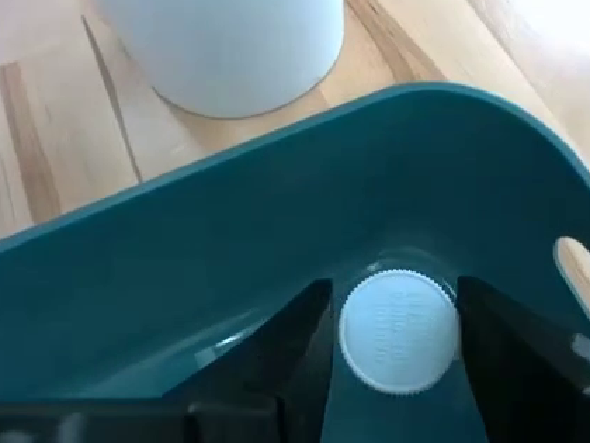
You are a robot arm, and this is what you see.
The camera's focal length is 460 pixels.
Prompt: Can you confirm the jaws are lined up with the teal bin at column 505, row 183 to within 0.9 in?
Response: no

